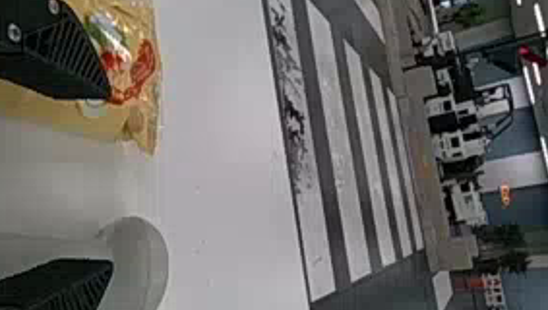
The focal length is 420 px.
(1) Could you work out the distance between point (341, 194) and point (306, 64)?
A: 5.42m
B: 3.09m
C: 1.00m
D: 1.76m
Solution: C: 1.00m
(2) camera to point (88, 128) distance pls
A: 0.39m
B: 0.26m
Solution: B: 0.26m
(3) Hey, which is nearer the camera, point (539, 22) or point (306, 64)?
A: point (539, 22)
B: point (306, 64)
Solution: B: point (306, 64)
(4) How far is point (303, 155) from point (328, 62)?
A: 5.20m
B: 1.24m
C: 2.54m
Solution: B: 1.24m
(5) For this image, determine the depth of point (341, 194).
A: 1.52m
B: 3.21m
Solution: B: 3.21m
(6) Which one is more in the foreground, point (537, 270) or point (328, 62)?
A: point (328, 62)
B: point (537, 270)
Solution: A: point (328, 62)
